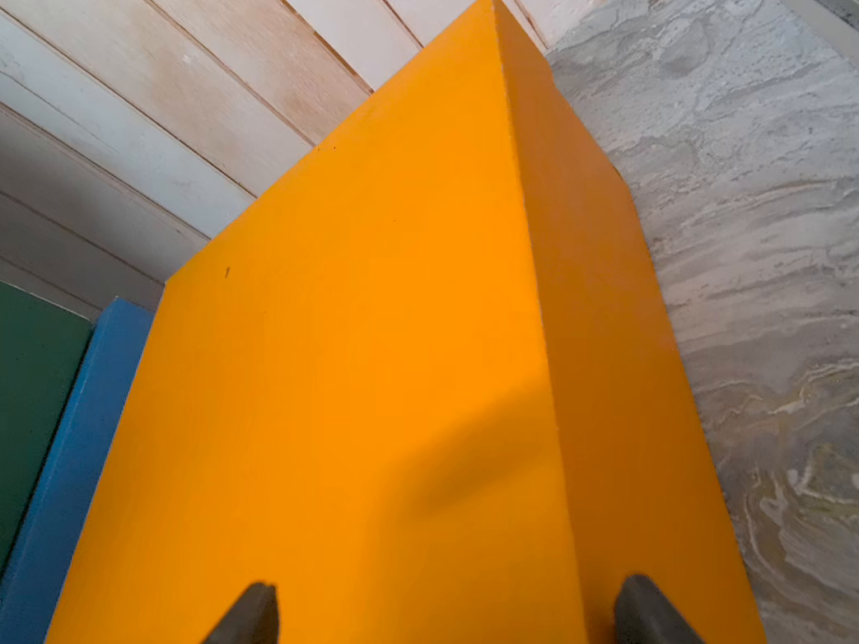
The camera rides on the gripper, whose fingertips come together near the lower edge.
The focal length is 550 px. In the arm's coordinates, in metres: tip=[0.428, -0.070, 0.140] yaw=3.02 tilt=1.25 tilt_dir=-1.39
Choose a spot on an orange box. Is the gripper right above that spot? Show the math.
Orange box: at (408, 436)
Where the gripper would land: (495, 623)
Gap right in the picture: about -0.025 m
Gap up in the picture: about 0.042 m
Picture right, in the arm's axes = (cos(yaw), sin(yaw)) = (cos(3.02), sin(3.02)) = (-0.993, 0.121)
Picture up, in the arm's axes = (-sin(yaw), cos(yaw)) = (-0.121, -0.993)
Move = gap right * picture right + gap up * picture up = -0.025 * (-0.993, 0.121) + 0.042 * (-0.121, -0.993) = (0.020, -0.045) m
Target = tip + move = (0.428, -0.070) + (0.020, -0.045) = (0.448, -0.115) m
Length of the move = sqrt(0.020^2 + (-0.045)^2) = 0.049 m
Lined up (within 0.02 m)? 0.049 >= 0.02, so no
